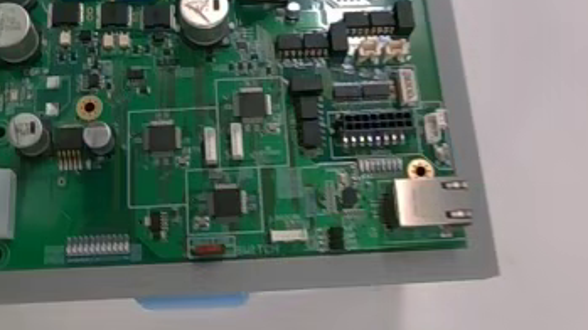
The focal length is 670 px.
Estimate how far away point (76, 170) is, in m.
0.24
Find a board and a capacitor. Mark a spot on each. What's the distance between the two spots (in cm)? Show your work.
Board: at (320, 150), depth: about 24.1 cm
Capacitor: at (203, 15), depth: about 24.0 cm
Difference across the image: about 6.5 cm
Depth difference = 24.1 - 24.0 = 0.1 cm
Total distance = sqrt(difference across the image^2 + depth difference^2) = sqrt(6.5^2 + 0.1^2) = 6.5 cm
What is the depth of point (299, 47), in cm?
25.0
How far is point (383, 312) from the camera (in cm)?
36.5
